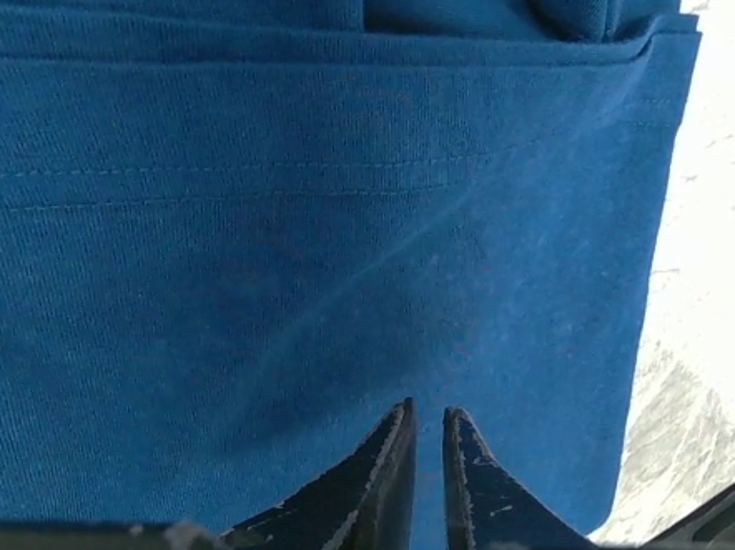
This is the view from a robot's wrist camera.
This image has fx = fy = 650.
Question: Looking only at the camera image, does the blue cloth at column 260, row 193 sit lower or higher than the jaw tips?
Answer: higher

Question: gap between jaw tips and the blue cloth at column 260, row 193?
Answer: 6.1 centimetres

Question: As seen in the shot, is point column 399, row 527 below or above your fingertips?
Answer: below

